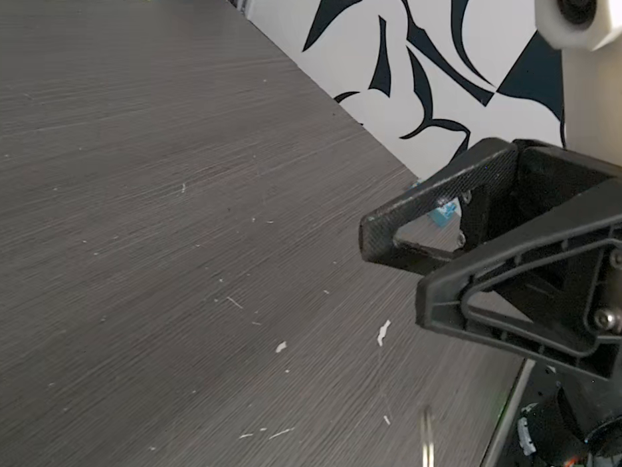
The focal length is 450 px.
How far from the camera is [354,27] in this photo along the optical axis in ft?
2.469

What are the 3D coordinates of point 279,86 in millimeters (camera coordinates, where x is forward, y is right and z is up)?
(708, -38, 206)

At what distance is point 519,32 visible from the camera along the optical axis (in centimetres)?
58.5

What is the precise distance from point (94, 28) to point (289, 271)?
15.19 inches

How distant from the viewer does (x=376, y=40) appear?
0.735 meters

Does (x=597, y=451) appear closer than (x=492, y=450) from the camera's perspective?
Yes

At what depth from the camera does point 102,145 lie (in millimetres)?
506

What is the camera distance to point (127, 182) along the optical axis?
485 millimetres

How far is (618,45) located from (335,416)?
1.113ft

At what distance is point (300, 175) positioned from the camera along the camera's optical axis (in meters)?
0.586

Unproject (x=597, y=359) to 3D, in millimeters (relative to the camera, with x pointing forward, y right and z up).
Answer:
(141, 104, -43)

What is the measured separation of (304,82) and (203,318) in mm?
451

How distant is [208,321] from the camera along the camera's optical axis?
16.20 inches

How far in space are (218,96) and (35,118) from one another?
7.89 inches

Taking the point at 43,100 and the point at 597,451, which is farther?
the point at 43,100

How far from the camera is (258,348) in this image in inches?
16.12

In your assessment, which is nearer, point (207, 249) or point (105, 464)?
point (105, 464)
